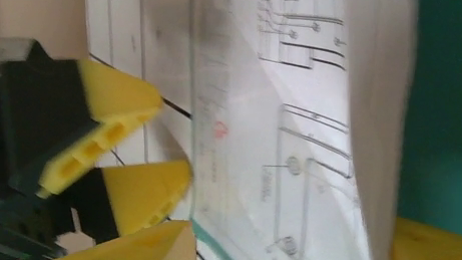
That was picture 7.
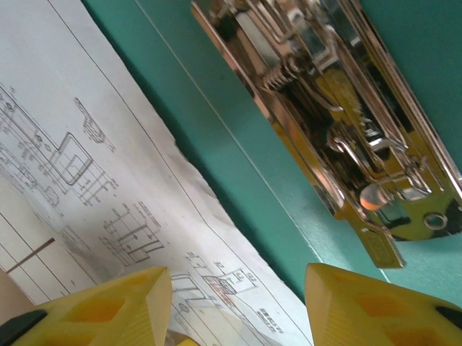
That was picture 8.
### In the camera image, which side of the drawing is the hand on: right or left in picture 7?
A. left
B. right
A.

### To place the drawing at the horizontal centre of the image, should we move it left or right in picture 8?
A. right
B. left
A.

